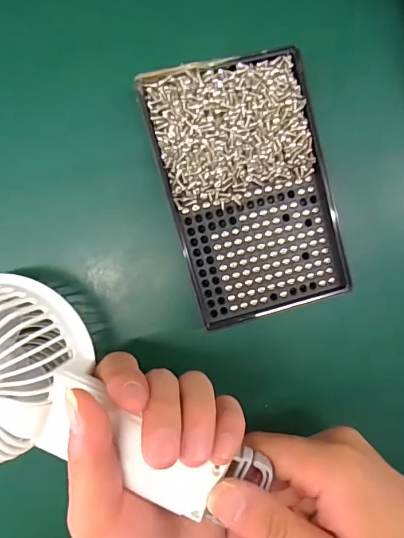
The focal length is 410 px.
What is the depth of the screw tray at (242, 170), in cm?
22.6
